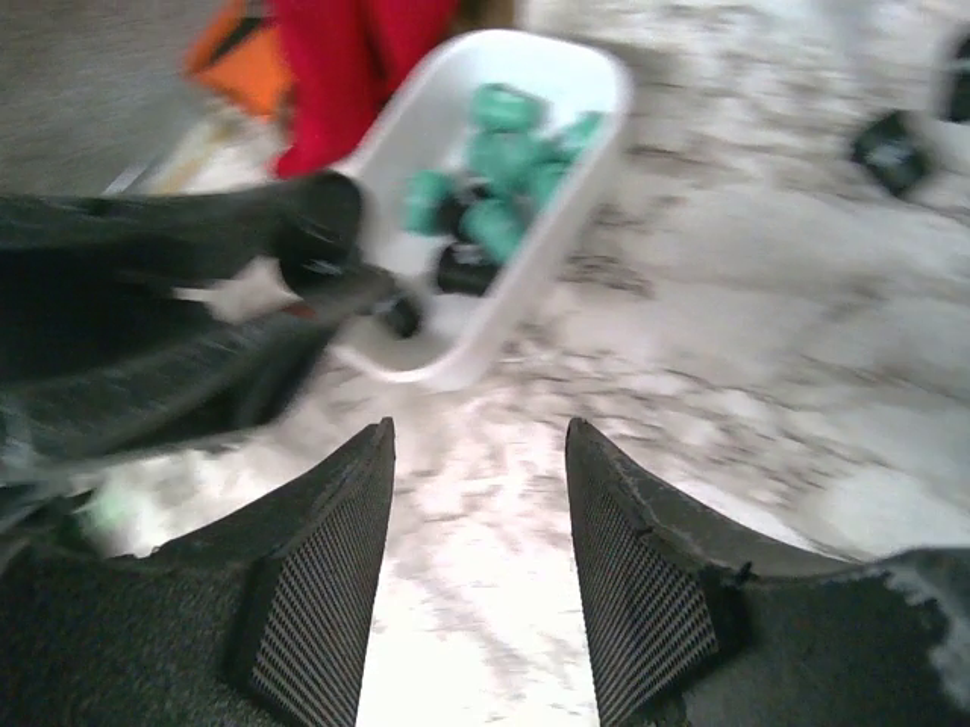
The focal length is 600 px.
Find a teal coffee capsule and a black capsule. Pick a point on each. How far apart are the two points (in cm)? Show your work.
Teal coffee capsule: pixel (429, 188), depth ≈ 42.7 cm
Black capsule: pixel (466, 271), depth ≈ 39.4 cm
Difference across the image ≈ 7.1 cm
Depth difference = 42.7 − 39.4 = 3.3 cm
Distance = √(difference across the image² + depth difference²) = √(7.1² + 3.3²) = 7.8 cm
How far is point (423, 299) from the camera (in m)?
0.43
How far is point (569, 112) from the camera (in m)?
0.43
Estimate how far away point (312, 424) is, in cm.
43.7
